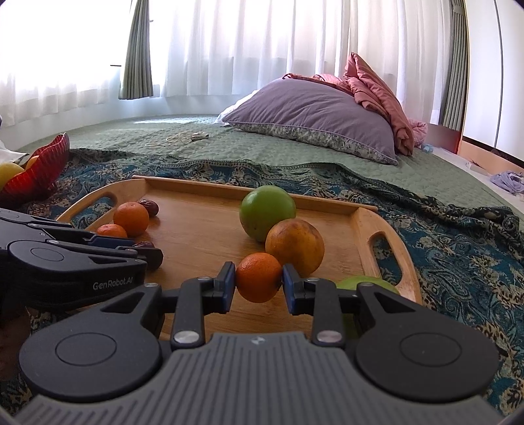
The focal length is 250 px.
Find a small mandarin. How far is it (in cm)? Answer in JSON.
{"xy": [258, 276], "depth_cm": 12.6}
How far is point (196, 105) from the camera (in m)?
1.568
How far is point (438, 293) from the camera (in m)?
0.188
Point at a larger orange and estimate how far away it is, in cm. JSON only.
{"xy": [294, 245], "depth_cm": 18.7}
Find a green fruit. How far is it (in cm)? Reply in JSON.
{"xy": [267, 212], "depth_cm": 23.1}
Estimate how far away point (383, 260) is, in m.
0.239
